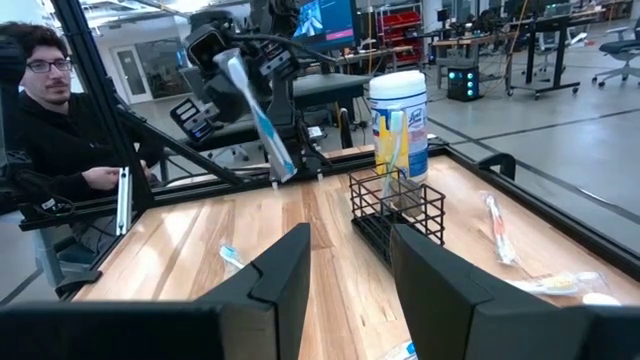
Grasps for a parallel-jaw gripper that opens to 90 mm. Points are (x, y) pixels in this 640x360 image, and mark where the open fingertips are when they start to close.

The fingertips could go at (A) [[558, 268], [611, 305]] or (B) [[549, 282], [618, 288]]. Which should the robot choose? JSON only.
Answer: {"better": "A", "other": "finger_hits_object"}

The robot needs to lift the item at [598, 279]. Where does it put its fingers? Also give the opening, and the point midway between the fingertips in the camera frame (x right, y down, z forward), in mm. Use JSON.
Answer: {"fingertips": [[555, 273], [582, 301]], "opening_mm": 44, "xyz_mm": [277, 117, 360]}

